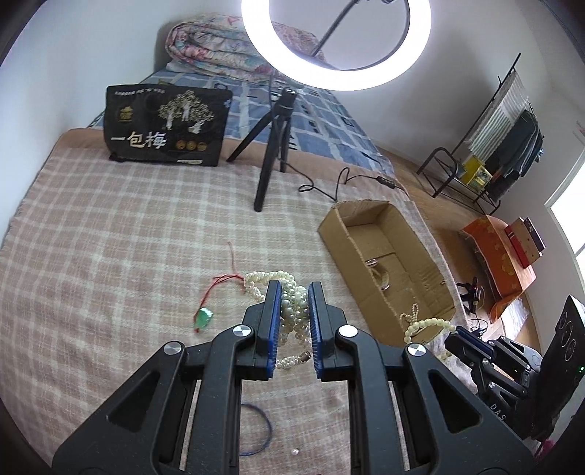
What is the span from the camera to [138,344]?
0.182m

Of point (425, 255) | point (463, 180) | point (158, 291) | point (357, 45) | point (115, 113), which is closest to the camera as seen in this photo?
point (158, 291)

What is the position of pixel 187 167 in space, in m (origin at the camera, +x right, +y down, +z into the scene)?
(-0.195, -0.117, 0.371)

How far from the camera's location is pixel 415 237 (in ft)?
1.298

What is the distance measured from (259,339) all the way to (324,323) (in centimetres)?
2.7

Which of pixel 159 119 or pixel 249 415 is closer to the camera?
pixel 249 415

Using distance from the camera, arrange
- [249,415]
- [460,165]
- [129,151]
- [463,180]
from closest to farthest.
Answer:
[249,415] < [129,151] < [460,165] < [463,180]

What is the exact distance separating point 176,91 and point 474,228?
6.218ft

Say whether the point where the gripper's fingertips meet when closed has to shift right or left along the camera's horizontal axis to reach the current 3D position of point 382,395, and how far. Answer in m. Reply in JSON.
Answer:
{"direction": "right", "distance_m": 0.024}

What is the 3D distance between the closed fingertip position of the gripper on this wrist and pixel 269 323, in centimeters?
4.9

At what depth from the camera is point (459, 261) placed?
47.47 inches

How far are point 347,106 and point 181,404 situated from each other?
5.974ft

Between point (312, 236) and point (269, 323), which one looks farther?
point (312, 236)

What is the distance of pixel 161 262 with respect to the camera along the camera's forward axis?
0.252m

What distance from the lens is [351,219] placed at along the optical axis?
41.8 cm

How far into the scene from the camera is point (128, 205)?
0.276 metres

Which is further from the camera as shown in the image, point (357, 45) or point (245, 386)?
point (357, 45)

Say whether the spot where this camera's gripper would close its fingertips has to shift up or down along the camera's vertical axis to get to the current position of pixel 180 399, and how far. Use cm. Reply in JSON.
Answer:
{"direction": "down", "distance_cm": 1.7}

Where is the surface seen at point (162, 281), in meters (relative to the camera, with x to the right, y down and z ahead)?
(-0.160, 0.062, 0.239)

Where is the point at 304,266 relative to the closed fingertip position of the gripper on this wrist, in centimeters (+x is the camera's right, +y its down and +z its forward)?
(1.6, 1.9, 20.5)

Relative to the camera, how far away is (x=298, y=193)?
437 millimetres

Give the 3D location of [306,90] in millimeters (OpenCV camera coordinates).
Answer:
(77, -788, 1089)

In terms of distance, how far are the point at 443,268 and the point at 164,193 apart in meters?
0.616

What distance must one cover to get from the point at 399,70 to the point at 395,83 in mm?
1544

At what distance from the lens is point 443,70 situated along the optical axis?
1177mm

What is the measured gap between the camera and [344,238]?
1.067 ft

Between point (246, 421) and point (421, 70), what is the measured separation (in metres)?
2.085
